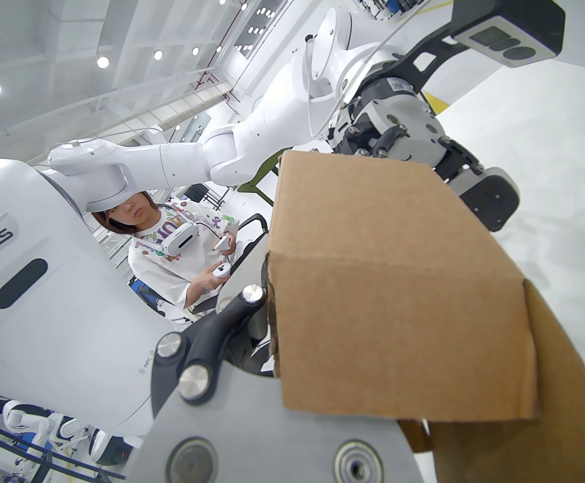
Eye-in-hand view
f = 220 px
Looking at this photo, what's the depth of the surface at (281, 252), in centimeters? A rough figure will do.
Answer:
6 cm
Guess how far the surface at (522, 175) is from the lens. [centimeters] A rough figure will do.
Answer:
25 cm
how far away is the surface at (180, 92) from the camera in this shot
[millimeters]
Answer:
6008 mm
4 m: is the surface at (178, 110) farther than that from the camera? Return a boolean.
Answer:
True
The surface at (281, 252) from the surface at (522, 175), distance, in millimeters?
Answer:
363 mm
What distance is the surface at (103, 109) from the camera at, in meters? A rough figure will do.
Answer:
4.40 m
